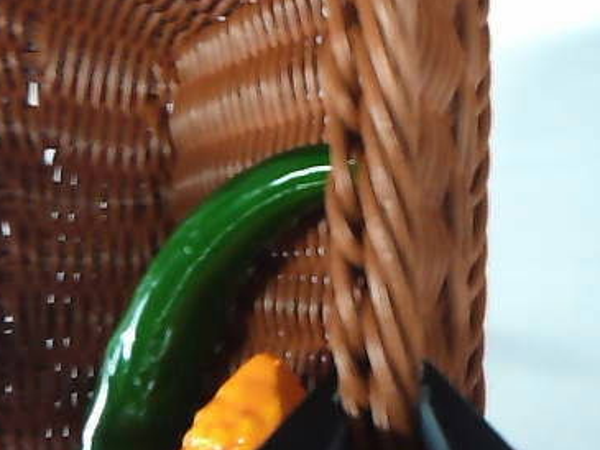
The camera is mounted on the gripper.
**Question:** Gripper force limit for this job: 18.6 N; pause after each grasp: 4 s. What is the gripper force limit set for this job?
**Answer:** The gripper force limit is 18.6 N.

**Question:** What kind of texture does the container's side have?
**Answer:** A woven wicker texture

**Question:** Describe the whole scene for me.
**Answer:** A brown woven basket fills most of the view, with a shiny, curved green object and a bumpy orange object inside it. Two dark, pointed gripper tips at the bottom are on either side of the basket's rim. The background on the right is pale and plain.

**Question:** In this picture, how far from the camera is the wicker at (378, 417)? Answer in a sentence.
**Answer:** In camera coordinates, the wicker at (378, 417) has a depth of 109 millimeters.

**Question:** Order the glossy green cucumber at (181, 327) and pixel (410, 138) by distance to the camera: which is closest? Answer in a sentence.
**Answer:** Out of the glossy green cucumber at (181, 327) and pixel (410, 138), closest to the camera is pixel (410, 138).

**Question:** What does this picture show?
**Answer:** It shows a close view of a brown wicker basket holding a curved green item and an orange item, with dark gripper tips at its rim.

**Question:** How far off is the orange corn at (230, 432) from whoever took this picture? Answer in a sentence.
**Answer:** Looking through the camera, the orange corn at (230, 432) is about 185 millimeters away.

